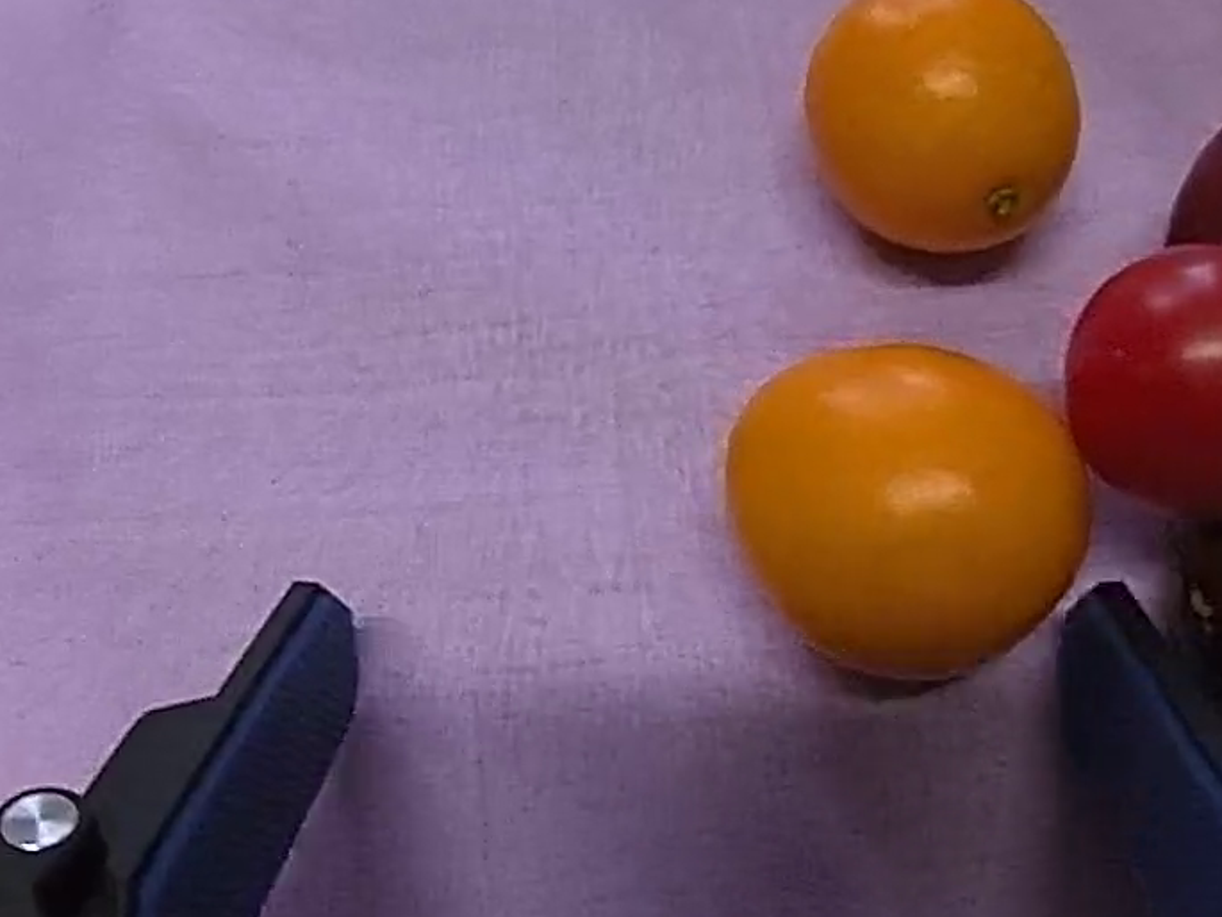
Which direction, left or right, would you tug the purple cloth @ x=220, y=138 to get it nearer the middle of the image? right
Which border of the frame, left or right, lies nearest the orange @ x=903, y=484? right
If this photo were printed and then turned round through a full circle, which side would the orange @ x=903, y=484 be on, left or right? right
